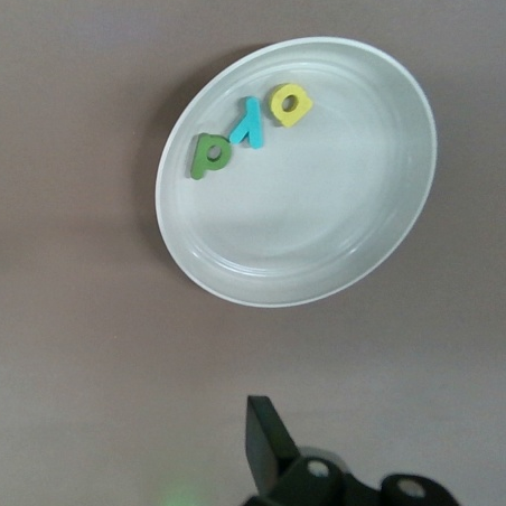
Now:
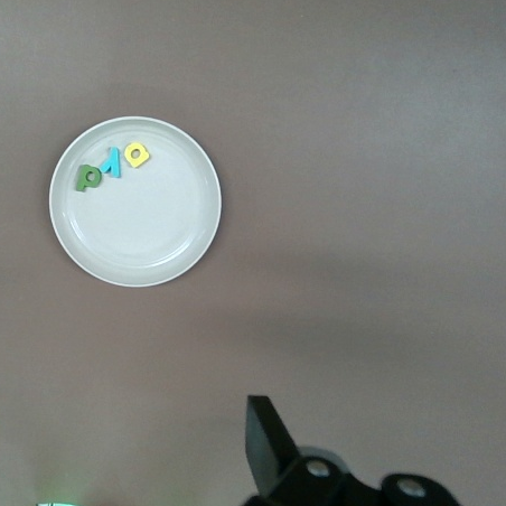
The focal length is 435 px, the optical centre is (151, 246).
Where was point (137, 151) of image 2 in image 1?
[291, 99]
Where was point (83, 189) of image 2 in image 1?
[201, 175]
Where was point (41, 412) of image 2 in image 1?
[157, 455]
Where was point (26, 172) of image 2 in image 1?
[100, 161]
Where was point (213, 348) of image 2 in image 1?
[384, 352]
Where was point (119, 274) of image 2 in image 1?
[263, 289]
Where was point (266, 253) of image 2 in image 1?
[476, 222]
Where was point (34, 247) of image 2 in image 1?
[126, 269]
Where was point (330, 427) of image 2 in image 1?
out of view
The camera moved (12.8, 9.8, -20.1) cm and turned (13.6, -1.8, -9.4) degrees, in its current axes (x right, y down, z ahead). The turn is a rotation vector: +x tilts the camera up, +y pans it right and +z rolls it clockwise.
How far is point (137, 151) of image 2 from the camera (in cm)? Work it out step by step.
In image 1: (291, 99)
Lens distortion: small
Corrected for the turn = (291, 99) rotated by (-13.6, 1.8, 9.4) degrees = (313, 231)
Shift in x = 313 − 137 = 176 px
Pixels from centre = 313 − 151 = 162 px
Depth = (focal length × move right − pixels from centre × move ahead) / shift = (435 × 12.8 − 162 × (-20.1)) / 176 = (5568 − (-3256.2)) / 176 = 8824.2 / 176 = 50.1 cm
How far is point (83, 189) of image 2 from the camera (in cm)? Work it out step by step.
In image 1: (201, 175)
Lens distortion: small
Corrected for the turn = (201, 175) rotated by (-13.6, 1.8, 9.4) degrees = (217, 289)
Shift in x = 217 − 83 = 134 px
Pixels from centre = 217 − 151 = 66 px
Depth = (focal length × move right − pixels from centre × move ahead) / shift = (435 × 12.8 − 66 × (-20.1)) / 134 = (5568 − (-1326.6)) / 134 = 6894.6 / 134 = 51.5 cm
